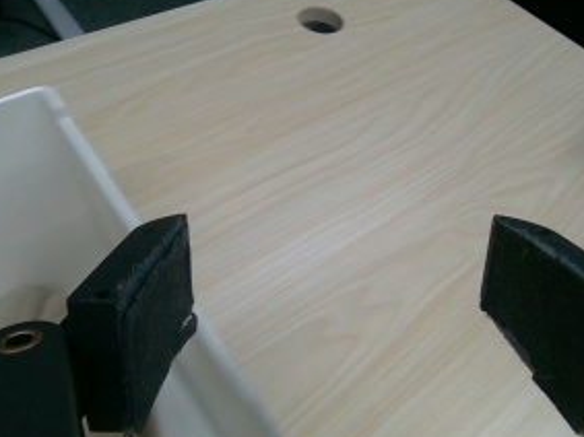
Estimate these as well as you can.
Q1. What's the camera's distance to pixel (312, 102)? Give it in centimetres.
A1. The estimated depth of pixel (312, 102) from the camera is 40.4 centimetres.

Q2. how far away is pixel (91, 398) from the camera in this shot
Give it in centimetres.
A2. The depth of pixel (91, 398) is 7.1 centimetres.

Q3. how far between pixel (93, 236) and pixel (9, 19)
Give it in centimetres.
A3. distance from pixel (93, 236) to pixel (9, 19) is roughly 149.3 centimetres

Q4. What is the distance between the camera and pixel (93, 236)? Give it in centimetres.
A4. Pixel (93, 236) has a depth from the camera of 25.7 centimetres.

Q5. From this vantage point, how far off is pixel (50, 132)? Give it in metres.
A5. Looking through the camera, pixel (50, 132) is about 0.208 metres away.

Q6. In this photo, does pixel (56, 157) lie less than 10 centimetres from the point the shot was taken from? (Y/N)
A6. N

